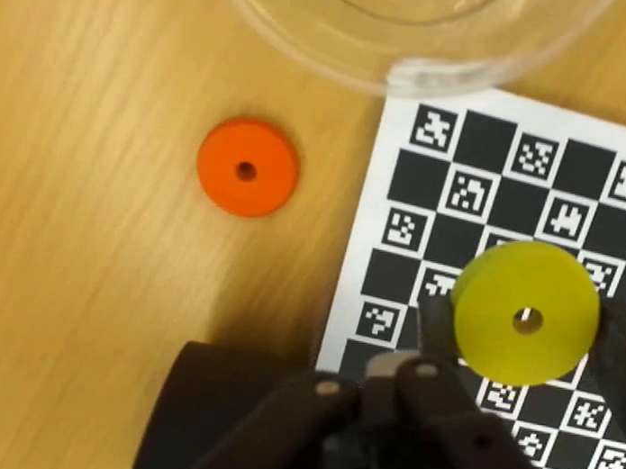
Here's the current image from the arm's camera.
The point at <126, 198> sits 27 centimeters from the camera.
In the depth comparison of the yellow coin @ <524, 290> and the point at <13, 36>, the closer one is the yellow coin @ <524, 290>.
In this image, the depth of the point at <208, 18> is roughly 24 centimeters.
The distance from the yellow coin @ <524, 290> to the point at <527, 122> is 10 centimeters.
In this image, the depth of the point at <527, 122> is roughly 24 centimeters.
The estimated depth of the point at <204, 69> from the camera is 25 centimeters.
A straight line from the point at <126, 198> to the point at <281, 409> would be 18 centimeters long.
